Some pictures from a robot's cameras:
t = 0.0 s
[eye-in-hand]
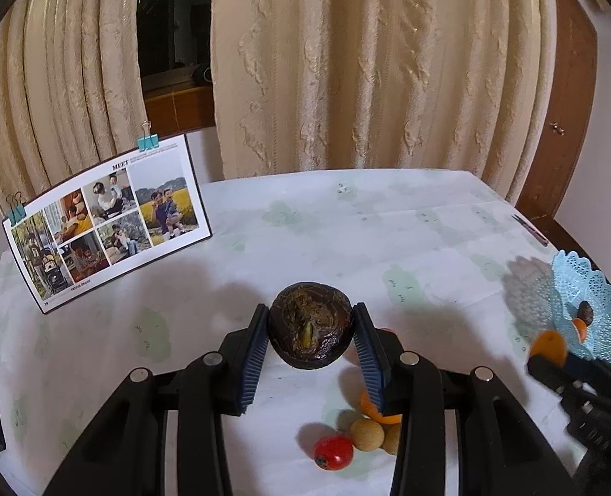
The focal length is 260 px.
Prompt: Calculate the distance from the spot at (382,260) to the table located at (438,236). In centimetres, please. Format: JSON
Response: {"result_cm": 11.1}

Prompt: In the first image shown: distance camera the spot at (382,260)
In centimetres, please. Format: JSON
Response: {"result_cm": 30.3}

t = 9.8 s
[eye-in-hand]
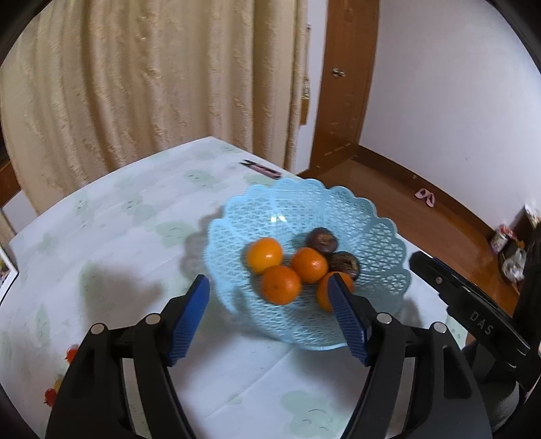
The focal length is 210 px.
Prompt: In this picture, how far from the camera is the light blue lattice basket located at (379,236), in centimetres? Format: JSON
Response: {"result_cm": 23.4}

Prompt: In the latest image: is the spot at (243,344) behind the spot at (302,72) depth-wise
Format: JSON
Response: {"result": false}

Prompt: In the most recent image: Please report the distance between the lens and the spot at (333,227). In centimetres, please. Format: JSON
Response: {"result_cm": 27.4}

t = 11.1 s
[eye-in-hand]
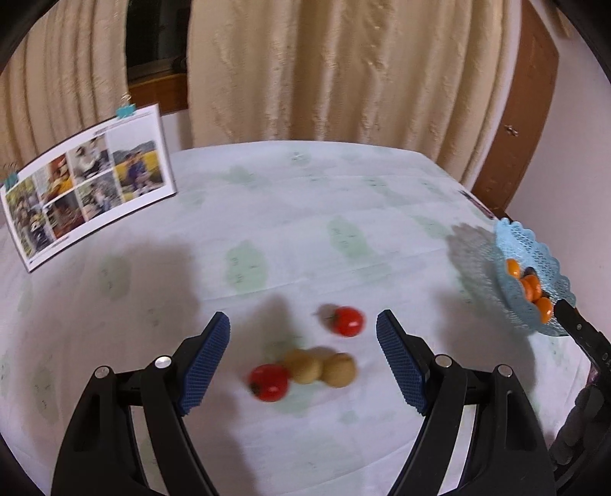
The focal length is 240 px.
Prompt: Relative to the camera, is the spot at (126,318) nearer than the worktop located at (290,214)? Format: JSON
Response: {"result": true}

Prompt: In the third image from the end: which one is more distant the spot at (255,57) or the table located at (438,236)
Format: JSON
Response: {"result": "spot at (255,57)"}

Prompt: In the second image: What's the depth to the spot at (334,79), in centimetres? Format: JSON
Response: {"result_cm": 123.8}

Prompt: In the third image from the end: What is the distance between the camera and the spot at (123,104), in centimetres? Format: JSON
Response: {"result_cm": 38.2}

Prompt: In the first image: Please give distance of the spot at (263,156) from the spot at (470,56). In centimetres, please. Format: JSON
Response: {"result_cm": 70.7}

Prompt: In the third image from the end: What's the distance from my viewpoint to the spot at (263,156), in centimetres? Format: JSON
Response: {"result_cm": 62.7}

